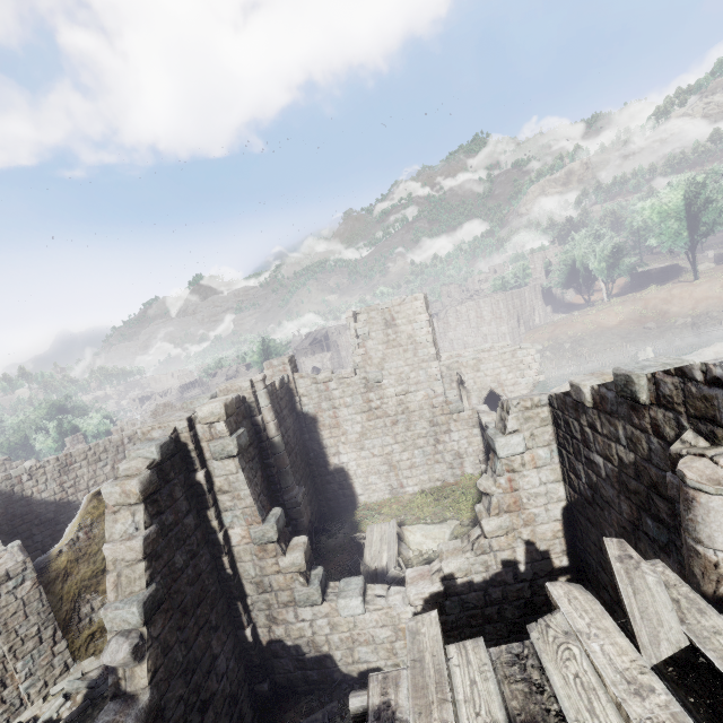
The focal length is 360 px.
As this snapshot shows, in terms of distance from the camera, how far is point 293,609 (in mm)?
9453

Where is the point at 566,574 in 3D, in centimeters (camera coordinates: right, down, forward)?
(506, 525, 891)

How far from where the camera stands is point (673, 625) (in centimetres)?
307

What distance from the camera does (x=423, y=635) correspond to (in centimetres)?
377

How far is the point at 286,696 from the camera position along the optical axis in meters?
9.88

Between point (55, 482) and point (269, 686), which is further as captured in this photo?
point (55, 482)

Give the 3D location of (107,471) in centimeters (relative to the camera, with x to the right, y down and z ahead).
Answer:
(-1565, 680, 2231)

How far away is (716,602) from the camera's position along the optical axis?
374 centimetres

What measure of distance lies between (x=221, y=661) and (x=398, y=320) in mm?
17581

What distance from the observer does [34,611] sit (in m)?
11.8

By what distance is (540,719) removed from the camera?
2.77 metres

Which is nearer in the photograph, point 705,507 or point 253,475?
point 705,507

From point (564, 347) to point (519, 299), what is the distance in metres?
9.57

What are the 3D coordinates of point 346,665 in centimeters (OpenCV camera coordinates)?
(-40, 805, 955)

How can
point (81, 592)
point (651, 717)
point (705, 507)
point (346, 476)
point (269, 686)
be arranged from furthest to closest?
1. point (346, 476)
2. point (81, 592)
3. point (269, 686)
4. point (705, 507)
5. point (651, 717)

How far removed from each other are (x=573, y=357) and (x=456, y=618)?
39993 millimetres

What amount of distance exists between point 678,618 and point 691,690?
577mm

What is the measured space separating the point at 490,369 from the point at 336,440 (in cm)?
1083

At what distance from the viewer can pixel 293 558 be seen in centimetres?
927

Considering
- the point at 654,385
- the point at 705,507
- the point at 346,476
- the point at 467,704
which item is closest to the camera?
the point at 467,704

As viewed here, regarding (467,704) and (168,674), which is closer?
(467,704)

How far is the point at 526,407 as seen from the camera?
8406mm

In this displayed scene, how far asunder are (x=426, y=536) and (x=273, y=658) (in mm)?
6827
